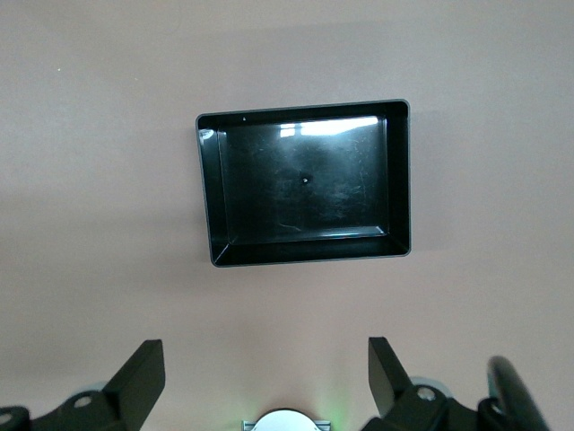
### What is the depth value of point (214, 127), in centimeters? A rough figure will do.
roughly 59 centimeters

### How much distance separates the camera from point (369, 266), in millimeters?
roughly 662 millimeters

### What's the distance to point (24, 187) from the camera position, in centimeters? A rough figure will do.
roughly 65 centimeters

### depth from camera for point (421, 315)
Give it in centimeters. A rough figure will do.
roughly 68 centimeters

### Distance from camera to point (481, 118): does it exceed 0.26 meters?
yes

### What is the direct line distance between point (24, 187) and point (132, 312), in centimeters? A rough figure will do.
roughly 31 centimeters

